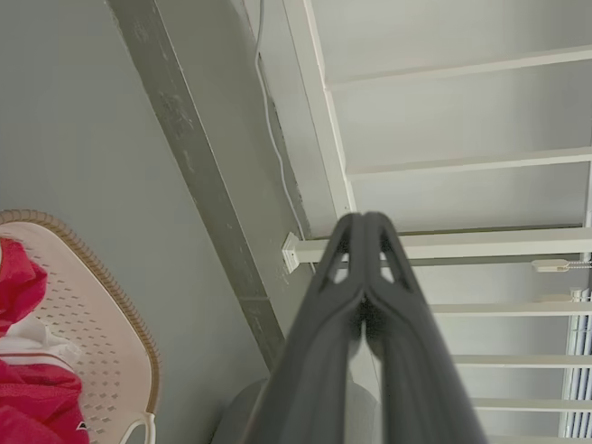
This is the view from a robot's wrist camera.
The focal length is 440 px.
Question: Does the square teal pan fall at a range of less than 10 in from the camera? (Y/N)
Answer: Not in frame

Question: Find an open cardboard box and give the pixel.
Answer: Can't see any open cardboard box

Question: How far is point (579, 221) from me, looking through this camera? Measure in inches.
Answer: 40.4 in

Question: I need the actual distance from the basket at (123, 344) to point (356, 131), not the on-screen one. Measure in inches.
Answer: 30.6 in

